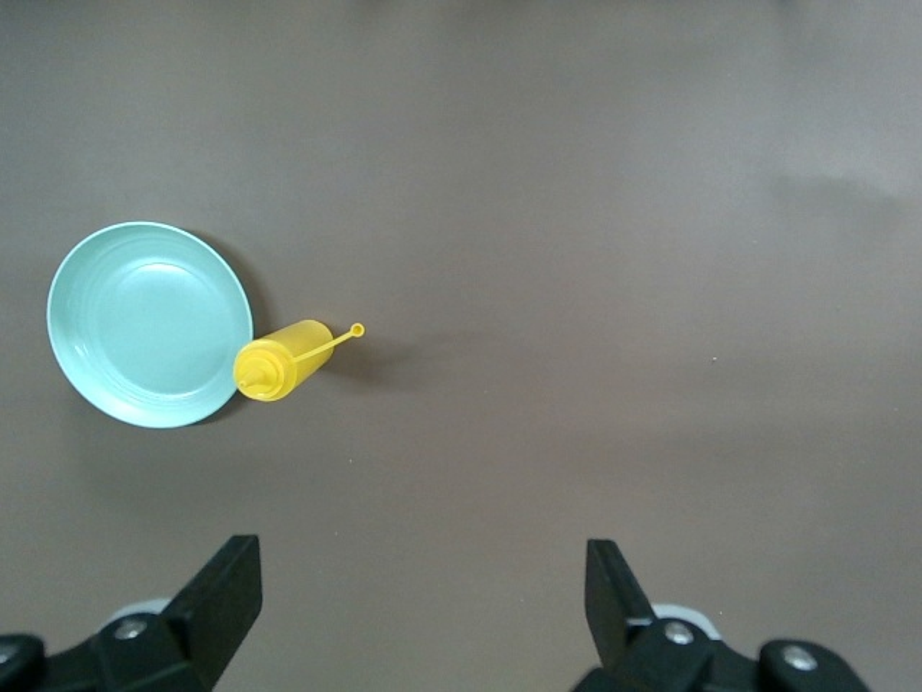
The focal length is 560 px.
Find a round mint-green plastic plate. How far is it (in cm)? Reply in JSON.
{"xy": [150, 325], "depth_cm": 54.9}
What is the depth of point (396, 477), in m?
0.576
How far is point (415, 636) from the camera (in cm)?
60.7
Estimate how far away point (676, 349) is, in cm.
55.0
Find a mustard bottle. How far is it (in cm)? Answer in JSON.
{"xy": [284, 362], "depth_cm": 41.2}
